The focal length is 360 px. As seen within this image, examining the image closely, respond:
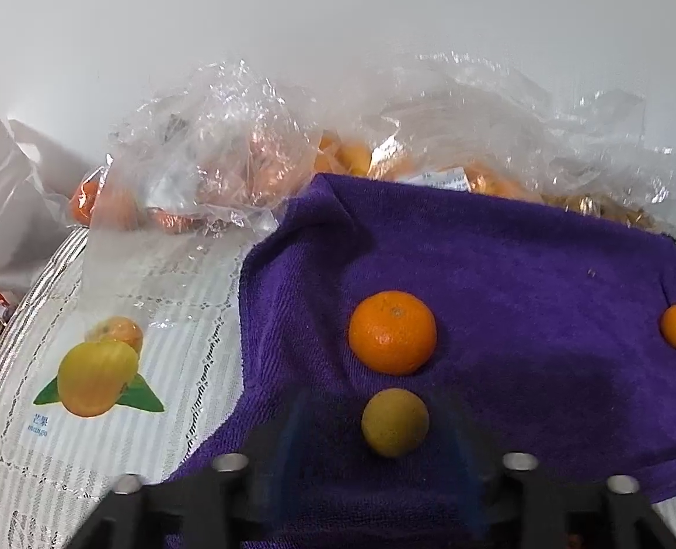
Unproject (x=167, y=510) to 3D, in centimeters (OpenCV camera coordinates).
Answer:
(-4.0, 5.1, 6.0)

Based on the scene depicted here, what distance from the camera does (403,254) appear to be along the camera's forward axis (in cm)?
23.4

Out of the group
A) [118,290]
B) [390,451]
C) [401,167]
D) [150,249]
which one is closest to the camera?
[390,451]

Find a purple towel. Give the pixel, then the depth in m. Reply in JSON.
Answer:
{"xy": [526, 318], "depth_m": 0.192}

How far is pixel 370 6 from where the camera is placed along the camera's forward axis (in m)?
0.254

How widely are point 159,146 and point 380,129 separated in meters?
0.164

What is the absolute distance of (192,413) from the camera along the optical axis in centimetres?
14.6

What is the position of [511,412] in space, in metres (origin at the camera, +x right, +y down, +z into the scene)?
(0.080, 0.064, 0.145)

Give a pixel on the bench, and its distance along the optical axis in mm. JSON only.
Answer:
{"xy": [106, 300], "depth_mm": 196}

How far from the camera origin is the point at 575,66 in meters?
0.256

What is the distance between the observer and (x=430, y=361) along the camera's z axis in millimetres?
168

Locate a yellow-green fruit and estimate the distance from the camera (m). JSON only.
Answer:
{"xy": [395, 421], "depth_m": 0.120}

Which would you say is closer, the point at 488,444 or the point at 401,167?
the point at 488,444

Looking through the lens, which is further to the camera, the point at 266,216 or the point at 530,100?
the point at 530,100

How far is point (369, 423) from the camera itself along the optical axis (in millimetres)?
123

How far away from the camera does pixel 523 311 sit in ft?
0.645

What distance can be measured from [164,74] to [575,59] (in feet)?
1.355

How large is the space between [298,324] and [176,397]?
2.82 inches

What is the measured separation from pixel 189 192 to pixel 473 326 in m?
0.203

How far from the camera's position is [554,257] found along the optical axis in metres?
0.240
